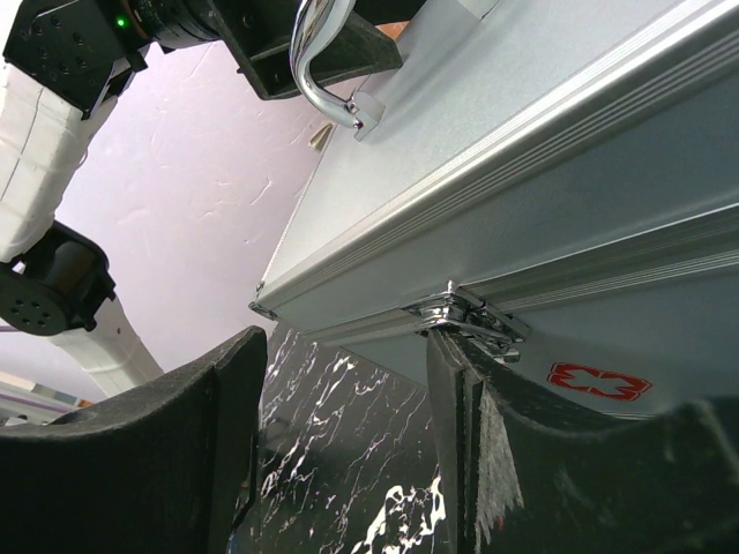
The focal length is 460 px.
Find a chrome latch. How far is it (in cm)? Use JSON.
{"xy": [455, 308], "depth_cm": 13.6}
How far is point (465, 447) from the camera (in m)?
0.094
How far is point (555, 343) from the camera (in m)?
0.153
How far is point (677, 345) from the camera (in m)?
0.130
